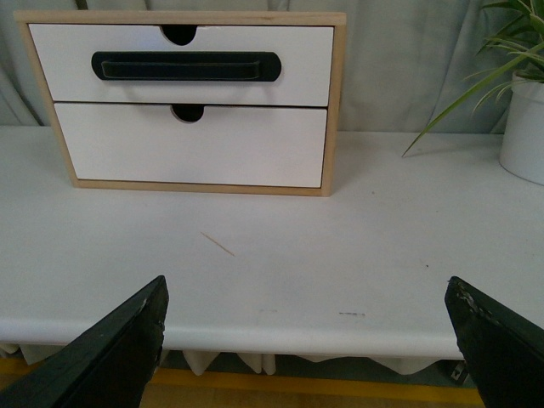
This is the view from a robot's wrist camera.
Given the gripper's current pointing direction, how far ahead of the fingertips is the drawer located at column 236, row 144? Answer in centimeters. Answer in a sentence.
The fingertips would draw even with the drawer located at column 236, row 144 after a forward move of 31 cm.
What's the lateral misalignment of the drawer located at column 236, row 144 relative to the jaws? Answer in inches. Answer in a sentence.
The lateral shift required before the jaws line up with the drawer located at column 236, row 144 is 2 in left.
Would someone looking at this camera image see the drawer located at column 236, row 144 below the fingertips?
No.
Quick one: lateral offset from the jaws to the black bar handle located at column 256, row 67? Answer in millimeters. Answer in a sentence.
The left-right offset of the black bar handle located at column 256, row 67 with respect to the end effector is 25 mm left.
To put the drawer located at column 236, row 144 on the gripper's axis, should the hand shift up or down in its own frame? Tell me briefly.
Move the gripper down.
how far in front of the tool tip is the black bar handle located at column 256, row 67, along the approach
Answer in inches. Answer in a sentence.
The forward offset of the black bar handle located at column 256, row 67 from the gripper's fingertips along the approach axis is 11 in.
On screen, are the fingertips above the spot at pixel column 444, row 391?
Yes.
